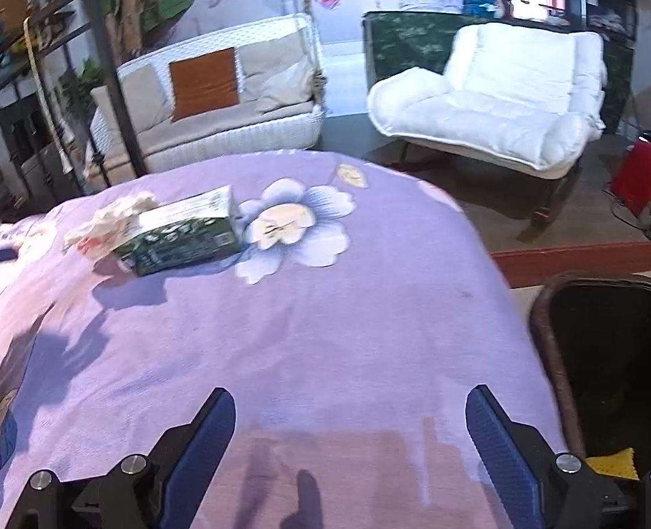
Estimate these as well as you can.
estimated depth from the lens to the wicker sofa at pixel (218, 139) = 1.263 meters
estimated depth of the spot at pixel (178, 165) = 1.307 meters
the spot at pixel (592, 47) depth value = 1.050 meters
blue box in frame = no
